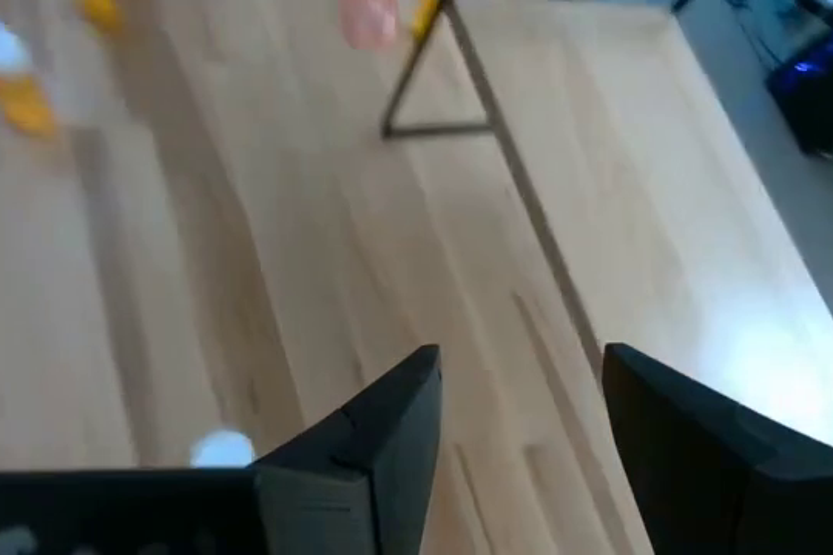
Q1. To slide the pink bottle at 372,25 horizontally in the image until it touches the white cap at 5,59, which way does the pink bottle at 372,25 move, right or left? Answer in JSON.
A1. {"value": "left"}

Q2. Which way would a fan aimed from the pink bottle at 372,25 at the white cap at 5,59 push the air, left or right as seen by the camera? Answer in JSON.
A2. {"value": "left"}

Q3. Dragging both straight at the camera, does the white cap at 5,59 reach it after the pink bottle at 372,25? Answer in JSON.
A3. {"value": "no"}

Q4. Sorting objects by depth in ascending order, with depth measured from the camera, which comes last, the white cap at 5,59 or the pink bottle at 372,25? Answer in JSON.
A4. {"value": "the pink bottle"}

